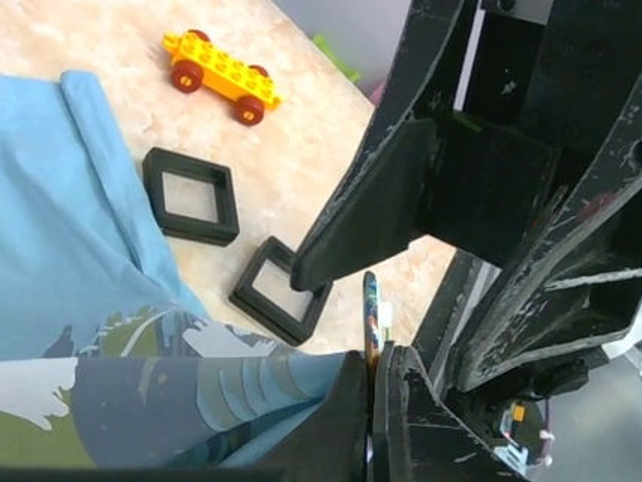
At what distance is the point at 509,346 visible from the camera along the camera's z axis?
17.4 centimetres

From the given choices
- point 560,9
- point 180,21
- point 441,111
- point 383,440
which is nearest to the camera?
point 383,440

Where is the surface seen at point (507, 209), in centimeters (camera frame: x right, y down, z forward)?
(6.7, -1.1, 22.9)

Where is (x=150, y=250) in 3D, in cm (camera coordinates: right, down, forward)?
(-12.3, 0.7, 48.8)

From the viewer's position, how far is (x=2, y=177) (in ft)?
1.501

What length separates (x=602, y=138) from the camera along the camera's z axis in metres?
0.201

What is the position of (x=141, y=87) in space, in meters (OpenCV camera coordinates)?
(-0.153, -0.131, 0.585)

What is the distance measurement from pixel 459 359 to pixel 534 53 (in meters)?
0.117

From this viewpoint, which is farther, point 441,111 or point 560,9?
point 441,111

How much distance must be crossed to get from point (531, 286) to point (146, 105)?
0.475 meters

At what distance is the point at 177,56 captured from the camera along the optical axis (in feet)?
1.977

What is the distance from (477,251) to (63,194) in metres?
0.335

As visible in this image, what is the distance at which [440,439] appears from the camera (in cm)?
8.9

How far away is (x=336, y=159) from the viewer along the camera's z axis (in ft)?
2.284

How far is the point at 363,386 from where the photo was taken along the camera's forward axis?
116mm

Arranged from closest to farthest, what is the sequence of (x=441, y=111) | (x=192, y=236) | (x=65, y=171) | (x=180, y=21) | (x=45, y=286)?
(x=441, y=111) < (x=45, y=286) < (x=65, y=171) < (x=192, y=236) < (x=180, y=21)

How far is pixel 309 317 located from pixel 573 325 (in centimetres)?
35.6

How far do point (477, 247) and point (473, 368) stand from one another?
0.085m

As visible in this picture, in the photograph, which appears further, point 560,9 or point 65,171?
point 65,171

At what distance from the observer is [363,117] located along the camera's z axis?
770 millimetres

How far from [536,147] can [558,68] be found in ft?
0.086

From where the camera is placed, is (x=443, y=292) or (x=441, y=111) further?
(x=443, y=292)

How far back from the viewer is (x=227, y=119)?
62.9cm
